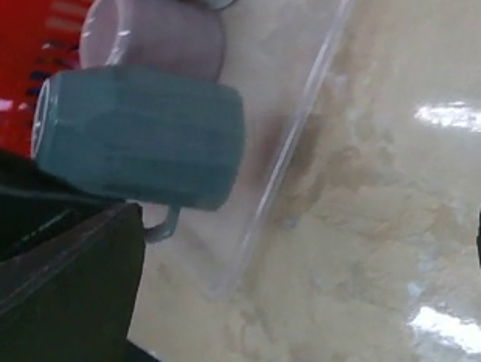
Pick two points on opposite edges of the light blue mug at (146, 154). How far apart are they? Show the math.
Real size: about 12.1 cm
Edges: (33, 130), (236, 174)
Size in pixels = sqrt((236 - 33)^2 + (174 - 130)^2) = 208 px
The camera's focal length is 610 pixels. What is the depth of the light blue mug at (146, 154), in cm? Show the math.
Depth = focal length * real size / size in pixels = 610 * 12.1 / 208 = 35.5 cm
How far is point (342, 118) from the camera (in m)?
0.400
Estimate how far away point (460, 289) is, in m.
0.321
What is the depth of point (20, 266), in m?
0.098
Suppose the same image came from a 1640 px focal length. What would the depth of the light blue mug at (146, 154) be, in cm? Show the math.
Depth = focal length * real size / size in pixels = 1640 * 12.1 / 208 = 95.4 cm
